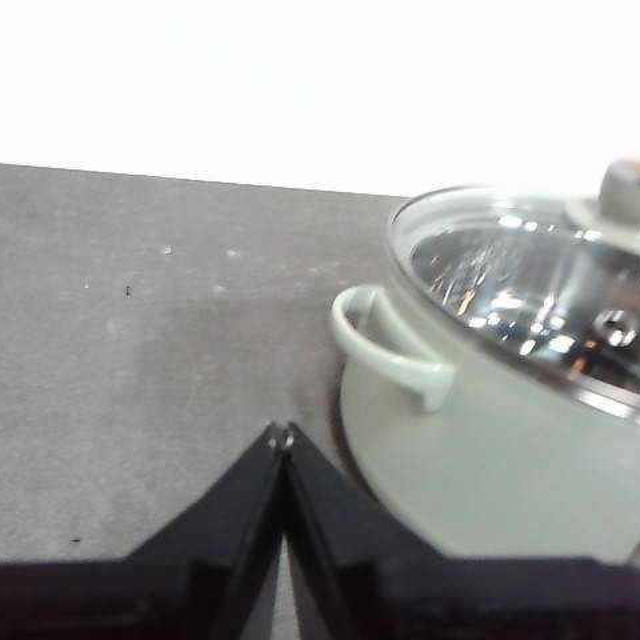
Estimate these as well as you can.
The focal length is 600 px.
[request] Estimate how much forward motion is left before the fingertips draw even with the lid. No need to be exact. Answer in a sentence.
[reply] For the fingertips to be even with the lid, the arm must advance 28 cm.
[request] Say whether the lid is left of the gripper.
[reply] No
